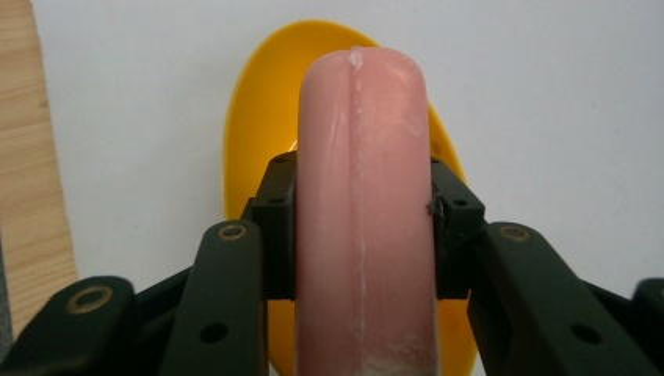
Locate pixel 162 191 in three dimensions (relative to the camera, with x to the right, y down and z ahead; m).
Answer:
(-0.076, 0.002, 0.152)

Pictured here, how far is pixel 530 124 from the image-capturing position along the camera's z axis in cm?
17.2

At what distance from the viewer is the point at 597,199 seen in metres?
0.163

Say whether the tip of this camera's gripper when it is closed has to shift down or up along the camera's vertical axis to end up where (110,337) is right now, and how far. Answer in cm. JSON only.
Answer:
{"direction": "down", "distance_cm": 1.7}

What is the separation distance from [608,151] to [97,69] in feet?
0.848

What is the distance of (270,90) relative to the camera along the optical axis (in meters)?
0.117

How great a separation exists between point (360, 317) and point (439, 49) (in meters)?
0.157

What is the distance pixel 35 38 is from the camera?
17.9 cm

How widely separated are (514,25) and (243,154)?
0.172 meters

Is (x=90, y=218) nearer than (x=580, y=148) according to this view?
Yes

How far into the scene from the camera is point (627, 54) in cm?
18.7

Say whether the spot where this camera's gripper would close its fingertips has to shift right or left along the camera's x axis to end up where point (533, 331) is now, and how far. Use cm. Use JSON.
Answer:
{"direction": "right", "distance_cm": 2.1}

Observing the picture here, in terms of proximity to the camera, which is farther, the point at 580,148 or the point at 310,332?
the point at 580,148

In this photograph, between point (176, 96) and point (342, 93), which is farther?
point (176, 96)

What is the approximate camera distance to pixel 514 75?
17.9 cm

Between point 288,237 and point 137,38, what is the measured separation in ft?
0.502

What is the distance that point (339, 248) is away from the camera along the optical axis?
77 millimetres

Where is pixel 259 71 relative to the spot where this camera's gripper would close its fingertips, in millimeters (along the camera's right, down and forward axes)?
(-34, -45, 0)

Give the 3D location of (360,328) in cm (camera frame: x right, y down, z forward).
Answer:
(0.7, 3.0, 7.3)

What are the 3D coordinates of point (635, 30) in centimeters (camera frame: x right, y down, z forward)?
(17.2, -8.9, 19.1)

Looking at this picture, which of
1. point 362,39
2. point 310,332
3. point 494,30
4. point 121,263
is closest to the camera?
point 310,332

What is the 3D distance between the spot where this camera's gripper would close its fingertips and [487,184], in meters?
0.082

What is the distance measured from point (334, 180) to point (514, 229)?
0.042 meters

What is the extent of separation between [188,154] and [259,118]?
5.9 cm

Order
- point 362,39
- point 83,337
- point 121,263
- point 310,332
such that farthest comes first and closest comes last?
point 121,263 → point 362,39 → point 310,332 → point 83,337

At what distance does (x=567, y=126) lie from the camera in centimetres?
17.3

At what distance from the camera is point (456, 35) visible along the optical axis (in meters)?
0.183
